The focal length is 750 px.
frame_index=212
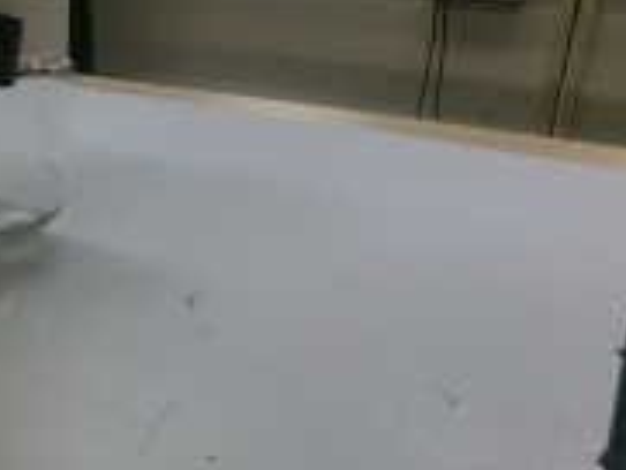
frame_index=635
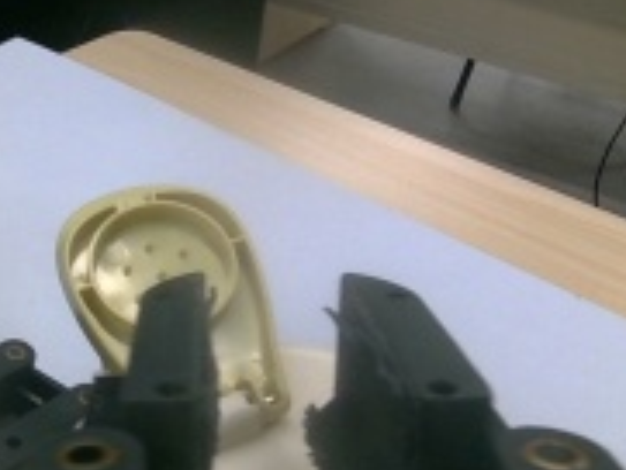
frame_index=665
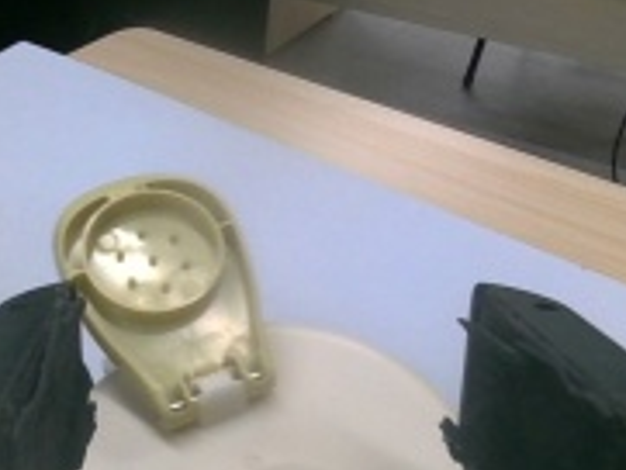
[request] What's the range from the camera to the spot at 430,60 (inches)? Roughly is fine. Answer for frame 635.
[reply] 77 inches
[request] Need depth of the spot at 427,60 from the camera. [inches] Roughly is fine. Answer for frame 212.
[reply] 61 inches
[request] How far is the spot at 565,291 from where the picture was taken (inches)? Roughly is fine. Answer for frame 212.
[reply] 12 inches
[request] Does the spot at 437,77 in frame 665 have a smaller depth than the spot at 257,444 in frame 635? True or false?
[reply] False
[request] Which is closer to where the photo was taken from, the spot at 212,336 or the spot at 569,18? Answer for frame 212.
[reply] The spot at 212,336
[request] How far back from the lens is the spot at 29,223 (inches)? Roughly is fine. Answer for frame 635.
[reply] 14 inches
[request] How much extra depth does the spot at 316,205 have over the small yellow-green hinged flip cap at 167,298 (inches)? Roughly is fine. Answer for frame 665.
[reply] 9 inches
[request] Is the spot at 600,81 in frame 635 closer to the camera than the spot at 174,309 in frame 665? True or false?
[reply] False
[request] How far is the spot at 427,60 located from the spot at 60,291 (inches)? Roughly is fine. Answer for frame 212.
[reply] 53 inches
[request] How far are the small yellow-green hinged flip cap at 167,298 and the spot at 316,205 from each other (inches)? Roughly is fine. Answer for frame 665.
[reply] 9 inches
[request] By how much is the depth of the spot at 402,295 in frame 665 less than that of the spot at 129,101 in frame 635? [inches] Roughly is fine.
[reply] 5 inches
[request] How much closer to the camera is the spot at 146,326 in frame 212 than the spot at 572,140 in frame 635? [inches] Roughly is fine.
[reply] 56 inches
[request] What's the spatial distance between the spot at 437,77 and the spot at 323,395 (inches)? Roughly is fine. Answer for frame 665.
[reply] 68 inches
